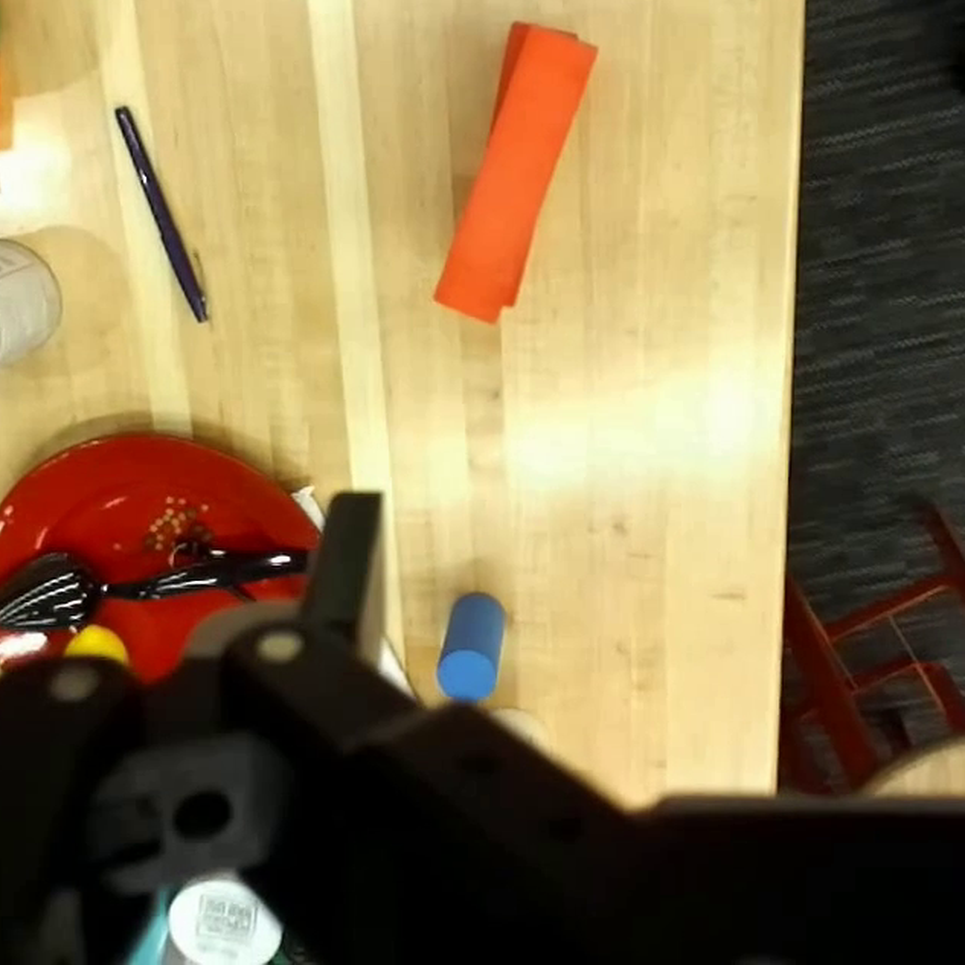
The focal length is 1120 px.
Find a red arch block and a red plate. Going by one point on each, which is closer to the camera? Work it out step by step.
Red arch block: at (519, 173), depth ≈ 58.1 cm
Red plate: at (107, 494), depth ≈ 75.6 cm
Depths: 58.1 < 75.6
Closer to the camera: red arch block
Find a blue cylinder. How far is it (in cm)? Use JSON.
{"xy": [470, 648], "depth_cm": 70.8}
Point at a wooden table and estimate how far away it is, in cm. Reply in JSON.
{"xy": [641, 522], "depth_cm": 74.8}
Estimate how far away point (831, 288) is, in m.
1.70
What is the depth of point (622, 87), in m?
0.66
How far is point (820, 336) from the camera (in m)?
1.72
